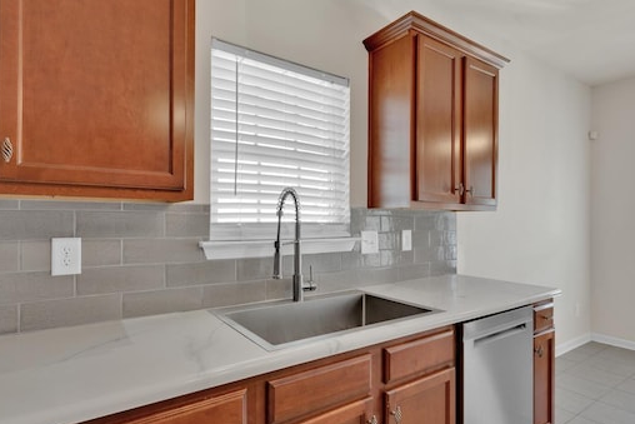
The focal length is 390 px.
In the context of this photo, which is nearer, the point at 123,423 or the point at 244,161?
the point at 123,423

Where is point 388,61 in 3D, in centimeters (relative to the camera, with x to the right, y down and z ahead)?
(38, -81, 211)

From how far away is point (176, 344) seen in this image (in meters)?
1.16

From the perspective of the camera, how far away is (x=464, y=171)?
2228 millimetres

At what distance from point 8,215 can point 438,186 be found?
73.1 inches

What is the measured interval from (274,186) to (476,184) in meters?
1.23

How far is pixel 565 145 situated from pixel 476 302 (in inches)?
111

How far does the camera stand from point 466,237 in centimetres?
279

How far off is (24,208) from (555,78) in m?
4.22

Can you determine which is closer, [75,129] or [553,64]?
[75,129]

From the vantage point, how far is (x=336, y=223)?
2.09m

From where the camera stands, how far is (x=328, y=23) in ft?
6.77

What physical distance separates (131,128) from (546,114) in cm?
365

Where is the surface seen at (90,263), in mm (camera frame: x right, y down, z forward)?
(-815, 184, 1358)

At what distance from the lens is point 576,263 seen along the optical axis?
3.98 m

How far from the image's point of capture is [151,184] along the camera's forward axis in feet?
3.88

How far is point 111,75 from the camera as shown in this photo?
1.12m

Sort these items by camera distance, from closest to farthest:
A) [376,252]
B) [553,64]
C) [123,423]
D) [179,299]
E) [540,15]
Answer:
[123,423]
[179,299]
[376,252]
[540,15]
[553,64]

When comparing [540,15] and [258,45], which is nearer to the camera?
[258,45]

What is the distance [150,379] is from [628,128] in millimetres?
4786

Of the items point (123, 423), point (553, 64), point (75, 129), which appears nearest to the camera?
point (123, 423)

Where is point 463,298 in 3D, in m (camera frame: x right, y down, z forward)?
(0.70, 0.42, 1.90)

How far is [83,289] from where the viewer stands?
4.40 ft
